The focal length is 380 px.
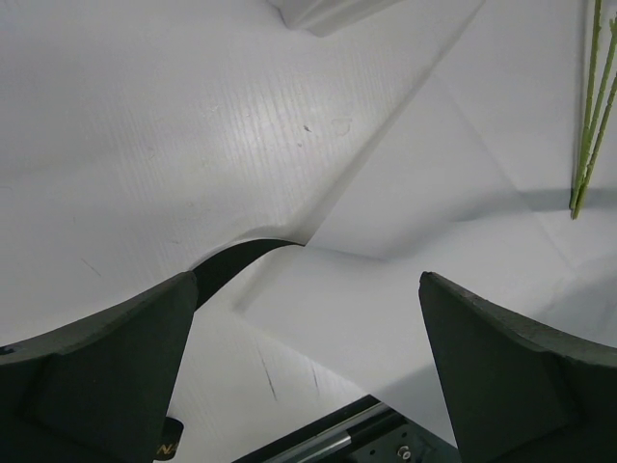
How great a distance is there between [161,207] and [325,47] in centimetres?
16.3

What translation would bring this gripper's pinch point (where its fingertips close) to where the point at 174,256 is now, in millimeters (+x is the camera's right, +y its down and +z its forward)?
(-97, -4, 123)

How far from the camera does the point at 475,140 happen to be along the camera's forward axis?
1.129ft

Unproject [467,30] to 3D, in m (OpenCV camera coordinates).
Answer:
(0.129, -0.172, 0.311)

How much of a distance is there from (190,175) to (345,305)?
0.17 meters

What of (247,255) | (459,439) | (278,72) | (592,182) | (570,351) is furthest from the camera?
(592,182)

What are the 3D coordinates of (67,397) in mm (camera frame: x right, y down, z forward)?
(-47, 31, 71)

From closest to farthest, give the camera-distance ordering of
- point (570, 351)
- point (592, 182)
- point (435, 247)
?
1. point (570, 351)
2. point (435, 247)
3. point (592, 182)

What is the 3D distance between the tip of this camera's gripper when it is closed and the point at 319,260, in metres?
0.17

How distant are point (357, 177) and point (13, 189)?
0.768ft

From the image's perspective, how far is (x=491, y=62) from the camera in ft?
1.08

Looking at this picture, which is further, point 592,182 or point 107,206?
point 592,182

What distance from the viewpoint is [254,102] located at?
26.5cm

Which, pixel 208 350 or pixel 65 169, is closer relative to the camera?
pixel 65 169

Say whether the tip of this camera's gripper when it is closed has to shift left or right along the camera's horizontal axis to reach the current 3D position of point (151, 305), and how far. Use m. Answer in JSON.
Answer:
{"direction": "left", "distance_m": 0.044}

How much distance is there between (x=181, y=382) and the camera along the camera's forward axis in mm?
300

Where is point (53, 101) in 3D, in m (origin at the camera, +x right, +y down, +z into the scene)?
(-0.153, -0.081, 0.222)

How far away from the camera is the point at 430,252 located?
0.36 meters

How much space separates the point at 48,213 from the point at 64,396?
0.688 ft

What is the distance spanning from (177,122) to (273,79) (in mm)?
73

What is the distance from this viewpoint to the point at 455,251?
372mm

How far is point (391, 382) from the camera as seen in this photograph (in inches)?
15.30

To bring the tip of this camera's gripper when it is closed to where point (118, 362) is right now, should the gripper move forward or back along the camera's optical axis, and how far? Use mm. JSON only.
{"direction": "back", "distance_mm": 60}

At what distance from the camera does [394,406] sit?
15.78 inches

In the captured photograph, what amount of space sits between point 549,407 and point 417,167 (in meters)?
0.28

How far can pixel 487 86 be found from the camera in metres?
0.33

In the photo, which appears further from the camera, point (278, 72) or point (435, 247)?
point (435, 247)
